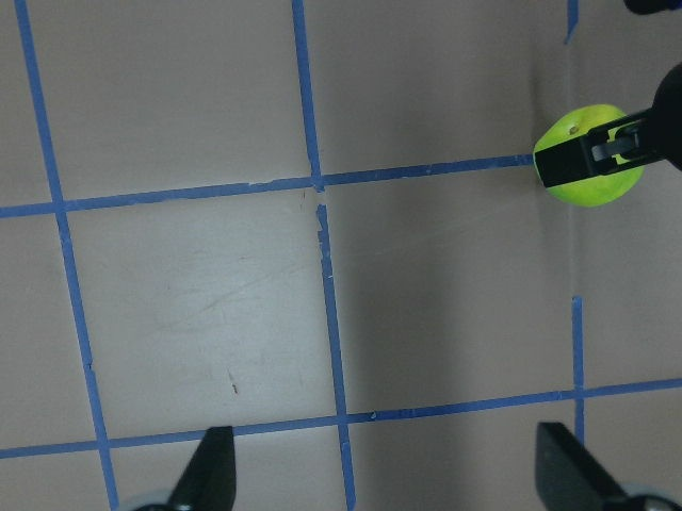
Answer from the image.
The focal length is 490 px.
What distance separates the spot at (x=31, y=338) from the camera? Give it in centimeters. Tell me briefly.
The camera is 47.5 cm from the spot at (x=31, y=338).
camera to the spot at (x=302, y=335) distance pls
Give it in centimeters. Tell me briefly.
48.2 cm or so.
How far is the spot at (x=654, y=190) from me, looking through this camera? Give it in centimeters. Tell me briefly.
Around 46.6 cm.
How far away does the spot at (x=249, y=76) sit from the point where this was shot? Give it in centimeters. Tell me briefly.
Somewhere near 44.1 cm.
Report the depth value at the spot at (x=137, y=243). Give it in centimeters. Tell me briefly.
The camera is 46.3 cm from the spot at (x=137, y=243).
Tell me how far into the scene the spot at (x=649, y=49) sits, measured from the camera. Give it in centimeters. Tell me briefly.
I'd estimate 44.5 cm.
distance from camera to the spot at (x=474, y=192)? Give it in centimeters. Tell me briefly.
I'd say 46.3 cm.
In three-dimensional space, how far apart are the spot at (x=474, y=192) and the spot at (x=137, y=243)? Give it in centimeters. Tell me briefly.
I get 31.9 cm.
